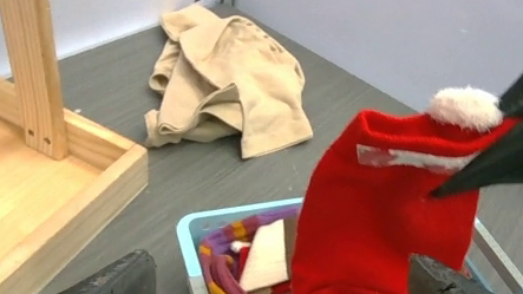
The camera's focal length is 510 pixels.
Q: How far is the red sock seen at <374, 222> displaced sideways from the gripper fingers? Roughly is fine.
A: Right 4 centimetres.
